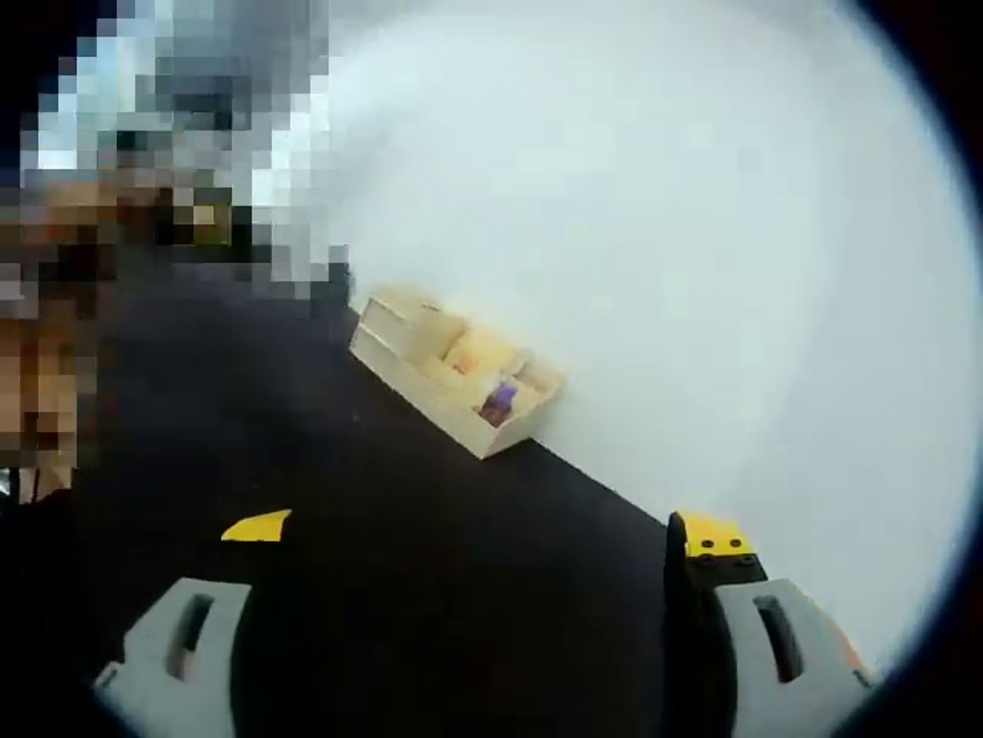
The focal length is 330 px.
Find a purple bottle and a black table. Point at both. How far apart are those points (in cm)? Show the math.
Purple bottle: at (499, 402), depth ≈ 47.8 cm
Black table: at (384, 508), depth ≈ 27.2 cm
Offset in the image plane ≈ 13.8 cm
Depth offset = 47.8 − 27.2 = 20.6 cm
Distance = √(offset in the image plane² + depth offset²) = √(13.8² + 20.6²) = 24.8 cm
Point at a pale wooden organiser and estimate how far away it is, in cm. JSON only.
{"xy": [446, 369], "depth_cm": 57.6}
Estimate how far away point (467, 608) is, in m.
0.203
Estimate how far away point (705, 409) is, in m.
0.492
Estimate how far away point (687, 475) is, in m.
0.502
